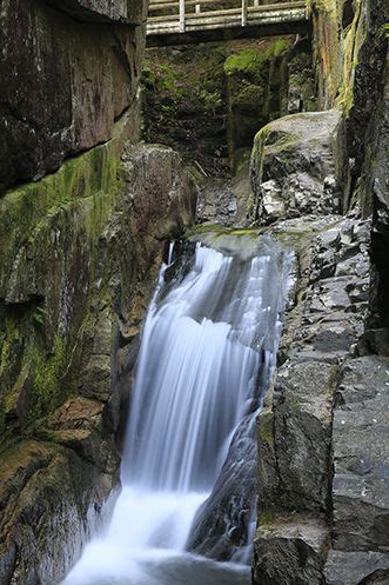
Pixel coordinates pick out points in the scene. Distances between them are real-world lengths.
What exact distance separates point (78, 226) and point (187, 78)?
13362mm

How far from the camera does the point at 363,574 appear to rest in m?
3.95

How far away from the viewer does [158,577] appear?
20.6 feet

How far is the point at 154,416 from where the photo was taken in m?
8.57

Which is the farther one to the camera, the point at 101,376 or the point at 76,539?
the point at 101,376

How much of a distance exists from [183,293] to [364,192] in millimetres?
3179

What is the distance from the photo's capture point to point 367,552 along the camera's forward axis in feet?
13.3

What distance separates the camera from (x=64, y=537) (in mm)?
6493

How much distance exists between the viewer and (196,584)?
605 cm

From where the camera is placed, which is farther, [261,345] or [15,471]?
[261,345]

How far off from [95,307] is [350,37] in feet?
22.4

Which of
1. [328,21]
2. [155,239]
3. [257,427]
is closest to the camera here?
[257,427]

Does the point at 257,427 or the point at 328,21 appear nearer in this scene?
the point at 257,427

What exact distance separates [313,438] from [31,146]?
4179 millimetres

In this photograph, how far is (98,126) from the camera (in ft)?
28.8

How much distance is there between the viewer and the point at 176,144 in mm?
18442

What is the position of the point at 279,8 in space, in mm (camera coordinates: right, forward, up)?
(2191, 16607, 7332)

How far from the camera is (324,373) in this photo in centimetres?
516

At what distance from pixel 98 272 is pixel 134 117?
3.14m

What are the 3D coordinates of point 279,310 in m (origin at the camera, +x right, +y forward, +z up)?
(1.15, 8.79, -0.24)

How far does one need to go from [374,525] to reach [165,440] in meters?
4.49

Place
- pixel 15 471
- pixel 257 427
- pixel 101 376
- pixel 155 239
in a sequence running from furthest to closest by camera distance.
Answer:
pixel 155 239 > pixel 101 376 > pixel 15 471 > pixel 257 427

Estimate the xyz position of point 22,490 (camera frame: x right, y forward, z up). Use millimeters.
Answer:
(-1595, 6083, -1834)
